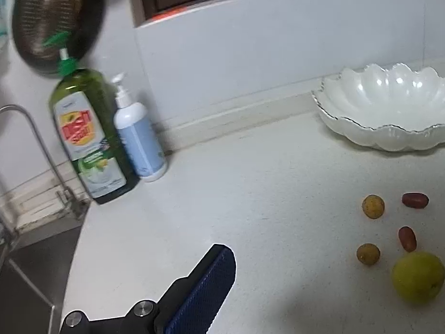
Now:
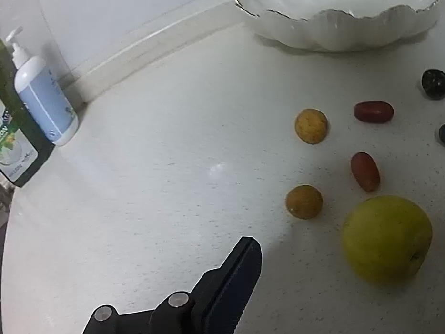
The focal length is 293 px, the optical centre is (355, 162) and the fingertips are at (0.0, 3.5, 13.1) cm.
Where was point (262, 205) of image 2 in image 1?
[337, 253]
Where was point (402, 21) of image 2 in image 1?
[439, 135]
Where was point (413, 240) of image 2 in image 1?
[433, 275]
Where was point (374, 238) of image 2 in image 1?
[410, 271]
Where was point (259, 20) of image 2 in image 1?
[336, 122]
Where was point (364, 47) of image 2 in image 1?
[411, 150]
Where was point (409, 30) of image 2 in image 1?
out of view
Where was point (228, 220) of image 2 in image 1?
[312, 261]
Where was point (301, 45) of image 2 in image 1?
[365, 143]
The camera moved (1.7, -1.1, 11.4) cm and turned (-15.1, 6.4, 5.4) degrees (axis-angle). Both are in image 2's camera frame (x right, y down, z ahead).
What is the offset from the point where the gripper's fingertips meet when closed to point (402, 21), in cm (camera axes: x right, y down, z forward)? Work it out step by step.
Match in image 1: (439, 135)
Lens distortion: too large to triangulate
Estimated depth ≈ 26.0 cm
Right of the camera ≈ 4.6 cm
Down from the camera ≈ -13.8 cm
From the fingertips = (right, down, depth) - fingertips = (4.6, -13.8, 26.0) - (0.0, 3.5, 13.1) = (4.6, -17.3, 12.9) cm
Would closing now pinch that exact spot? no
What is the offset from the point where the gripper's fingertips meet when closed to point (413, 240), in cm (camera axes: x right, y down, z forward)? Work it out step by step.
Match in image 1: (433, 275)
Lens distortion: too large to triangulate
Estimated depth ≈ 13.6 cm
Right of the camera ≈ 2.8 cm
Down from the camera ≈ 3.8 cm
From the fingertips = (right, down, depth) - fingertips = (2.8, 3.8, 13.6) - (0.0, 3.5, 13.1) = (2.8, 0.3, 0.5) cm
Would closing now pinch that exact spot? maybe
